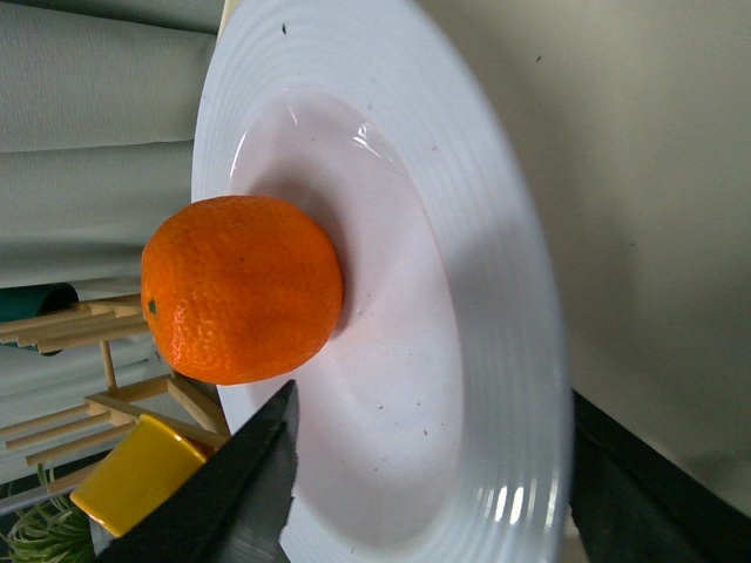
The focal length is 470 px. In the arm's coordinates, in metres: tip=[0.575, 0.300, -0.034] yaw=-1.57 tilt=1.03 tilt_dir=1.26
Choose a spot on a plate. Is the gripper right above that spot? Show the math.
Plate: pixel (469, 235)
Where the gripper would land: (456, 379)
Error right in the image: about 0.005 m
Error up in the image: about 0.034 m
Image right, in the arm's axes = (cos(yaw), sin(yaw)) = (cos(-1.57), sin(-1.57)) = (0.001, -1.000)
Image up, in the arm's axes = (-sin(yaw), cos(yaw)) = (1.000, 0.001)
Move = error right * image right + error up * image up = 0.005 * (0.001, -1.000) + 0.034 * (1.000, 0.001) = (0.034, -0.005) m
Target = tip + move = (0.575, 0.300) + (0.034, -0.005) = (0.609, 0.295) m
Length of the move = sqrt(0.034^2 + (-0.005)^2) = 0.034 m
Lined up (within 0.02 m)? 0.034 >= 0.02, so no
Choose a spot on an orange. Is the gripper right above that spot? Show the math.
Orange: pixel (241, 287)
Where the gripper would land: (456, 379)
Error right in the image: about -0.068 m
Error up in the image: about 0.009 m
Image right, in the arm's axes = (cos(yaw), sin(yaw)) = (cos(-1.57), sin(-1.57)) = (0.001, -1.000)
Image up, in the arm's axes = (-sin(yaw), cos(yaw)) = (1.000, 0.001)
Move = error right * image right + error up * image up = -0.068 * (0.001, -1.000) + 0.009 * (1.000, 0.001) = (0.009, 0.068) m
Target = tip + move = (0.575, 0.300) + (0.009, 0.068) = (0.584, 0.368) m
Length of the move = sqrt(0.009^2 + 0.068^2) = 0.069 m
Lined up (within 0.02 m)? 0.069 >= 0.02, so no
